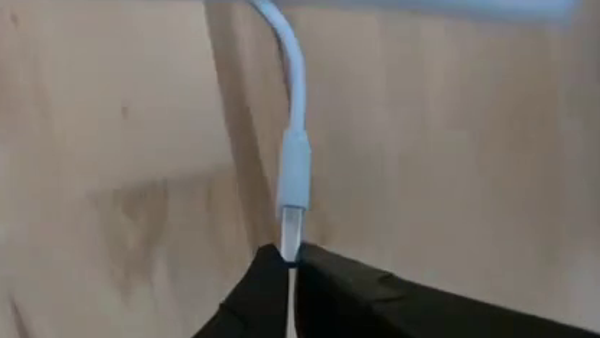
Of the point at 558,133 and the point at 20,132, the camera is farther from the point at 558,133.
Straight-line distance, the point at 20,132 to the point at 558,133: 0.15 m.
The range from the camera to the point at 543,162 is 0.14 m.
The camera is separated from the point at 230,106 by 0.13 m.
